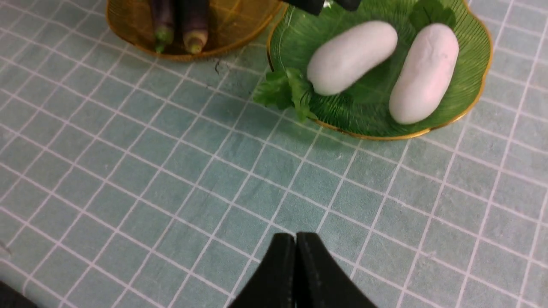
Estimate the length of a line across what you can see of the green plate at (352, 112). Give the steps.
Real size ≈ 23.8 cm
Edge pixels: (272, 69), (488, 69)
Size in pixels = 488 - 272 = 216 px
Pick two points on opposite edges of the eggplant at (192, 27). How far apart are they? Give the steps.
Real size ≈ 3.3 cm
Edge pixels: (181, 27), (208, 27)
Size in pixels = 208 - 181 = 27 px
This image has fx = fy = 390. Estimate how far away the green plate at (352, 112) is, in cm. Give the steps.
Distance = focal length × real size / size in pixels = 390 × 23.8 / 216 = 43.0 cm
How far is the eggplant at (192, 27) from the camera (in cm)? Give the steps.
Distance = focal length × real size / size in pixels = 390 × 3.3 / 27 = 47.7 cm
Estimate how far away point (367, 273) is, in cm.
37.6
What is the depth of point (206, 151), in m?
0.453
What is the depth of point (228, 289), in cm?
38.0
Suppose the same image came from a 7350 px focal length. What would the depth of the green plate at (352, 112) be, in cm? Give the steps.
Distance = focal length × real size / size in pixels = 7350 × 23.8 / 216 = 809.9 cm
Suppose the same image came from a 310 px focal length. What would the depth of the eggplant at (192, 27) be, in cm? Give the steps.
Distance = focal length × real size / size in pixels = 310 × 3.3 / 27 = 37.9 cm
